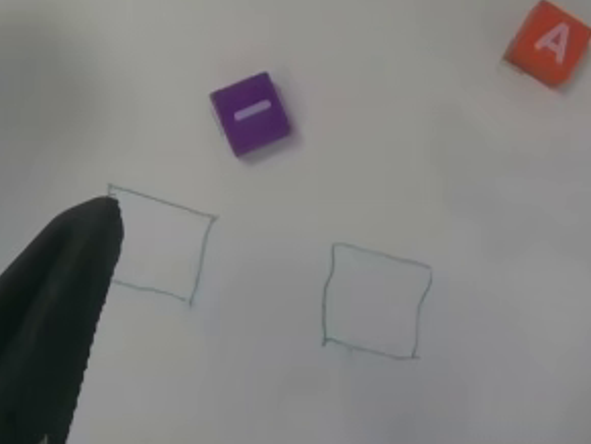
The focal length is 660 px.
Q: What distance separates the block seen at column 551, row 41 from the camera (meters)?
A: 0.313 m.
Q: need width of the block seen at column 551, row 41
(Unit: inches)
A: 1.2 in.
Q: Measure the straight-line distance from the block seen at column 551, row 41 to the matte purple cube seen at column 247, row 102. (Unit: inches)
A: 5.8 in.
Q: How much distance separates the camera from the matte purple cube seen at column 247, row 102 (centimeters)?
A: 30.6 cm.
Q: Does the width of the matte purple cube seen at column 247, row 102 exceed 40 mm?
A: No.
